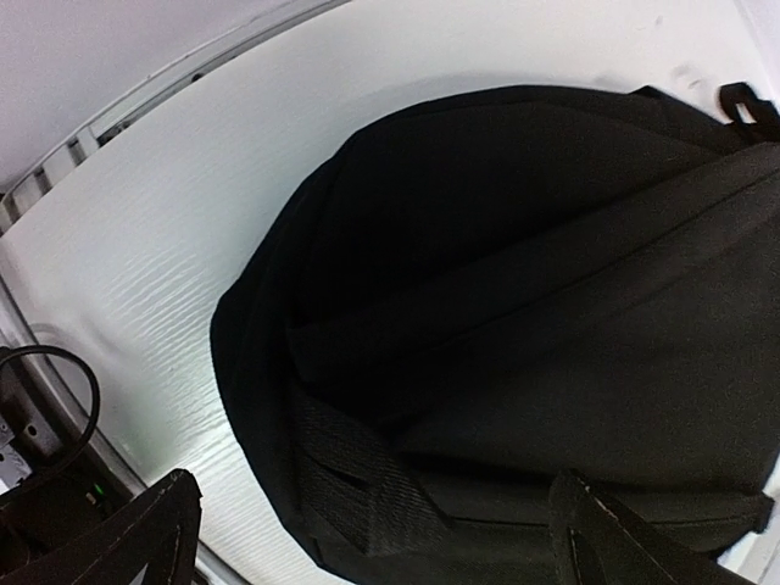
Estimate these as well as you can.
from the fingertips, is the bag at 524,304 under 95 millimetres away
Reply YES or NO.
NO
